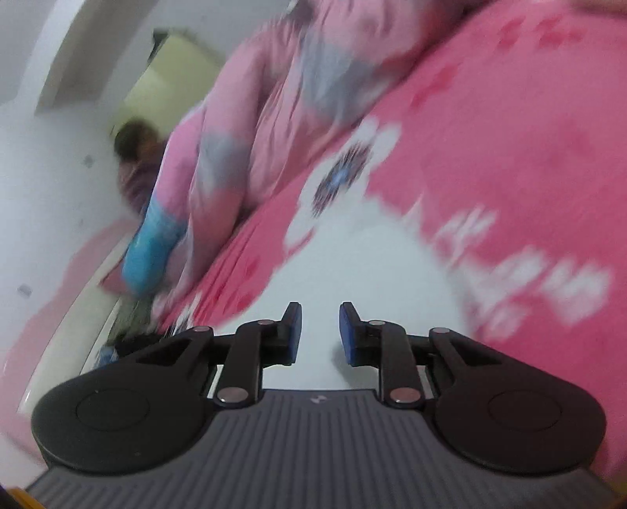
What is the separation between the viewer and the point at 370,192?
320mm

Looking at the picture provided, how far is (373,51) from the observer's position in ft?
1.413

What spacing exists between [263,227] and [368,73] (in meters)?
0.365

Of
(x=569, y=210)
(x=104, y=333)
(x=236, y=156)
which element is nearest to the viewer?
(x=569, y=210)

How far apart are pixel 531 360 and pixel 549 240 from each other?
0.062 meters

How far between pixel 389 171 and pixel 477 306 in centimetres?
21.1

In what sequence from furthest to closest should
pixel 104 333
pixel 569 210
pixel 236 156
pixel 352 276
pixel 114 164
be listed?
pixel 114 164
pixel 104 333
pixel 236 156
pixel 352 276
pixel 569 210

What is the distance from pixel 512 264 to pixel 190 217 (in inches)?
29.80

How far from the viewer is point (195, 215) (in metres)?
0.718

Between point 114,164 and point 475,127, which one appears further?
point 114,164

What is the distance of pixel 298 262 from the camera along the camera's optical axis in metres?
0.316

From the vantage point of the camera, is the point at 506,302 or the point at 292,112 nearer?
the point at 506,302

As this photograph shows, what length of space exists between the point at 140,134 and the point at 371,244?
1.230m

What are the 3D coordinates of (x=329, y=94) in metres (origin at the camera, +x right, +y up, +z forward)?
(0.020, 0.275, 0.494)

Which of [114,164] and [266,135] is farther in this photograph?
[114,164]

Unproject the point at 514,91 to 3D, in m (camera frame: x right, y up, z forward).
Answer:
(0.185, 0.143, 0.203)

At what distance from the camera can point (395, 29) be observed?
1.347 ft

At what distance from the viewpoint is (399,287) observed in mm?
172

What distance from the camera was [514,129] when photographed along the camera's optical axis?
17.9 cm

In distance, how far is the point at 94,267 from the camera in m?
1.192

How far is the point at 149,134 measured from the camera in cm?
106.1

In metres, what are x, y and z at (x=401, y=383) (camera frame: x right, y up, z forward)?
(0.019, -0.033, 0.061)

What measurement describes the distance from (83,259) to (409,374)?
1.677 m
